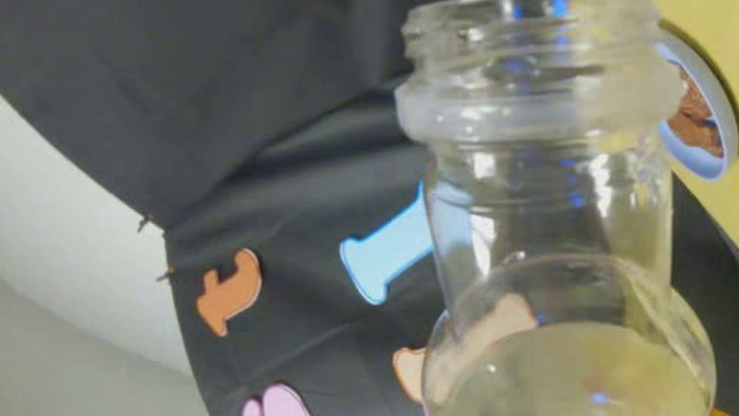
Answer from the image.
the surface at (x=363, y=351) z distance from camera: 919mm
front-most of the surface at (x=692, y=38), the surface at (x=205, y=122): the surface at (x=692, y=38)
the surface at (x=396, y=202) observed depth: 985mm
the surface at (x=285, y=0) distance from lens: 835mm
distance between the surface at (x=285, y=0) and the surface at (x=677, y=413): 944mm
the surface at (x=677, y=413) depth estimate: 68mm
the surface at (x=433, y=26) distance from lens: 67mm
